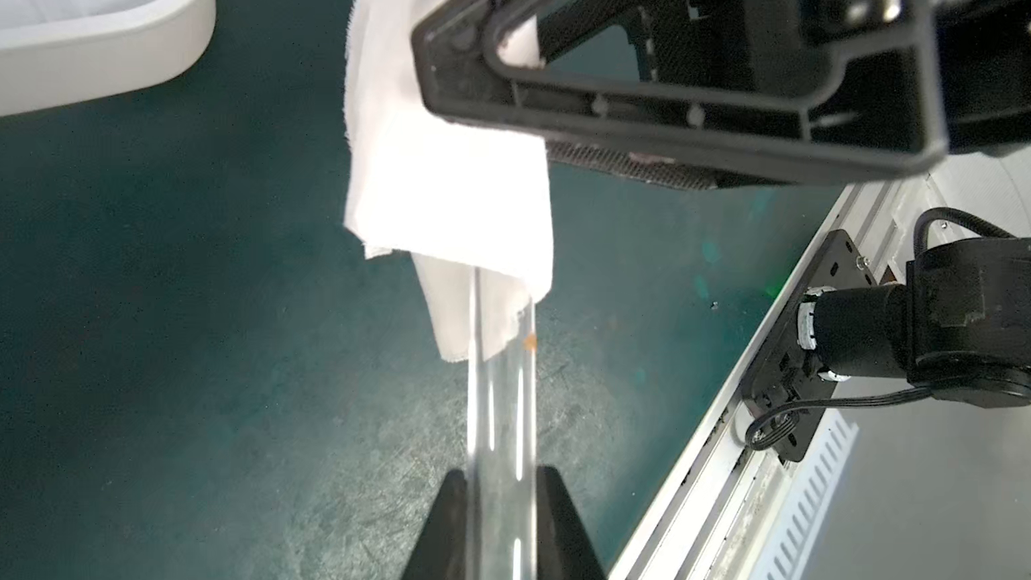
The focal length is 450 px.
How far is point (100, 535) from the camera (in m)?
0.169
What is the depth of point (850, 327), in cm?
32.3
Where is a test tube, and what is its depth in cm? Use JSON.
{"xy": [492, 579], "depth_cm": 8.8}
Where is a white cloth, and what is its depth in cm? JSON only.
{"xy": [447, 196], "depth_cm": 8.6}
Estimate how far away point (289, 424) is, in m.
0.202
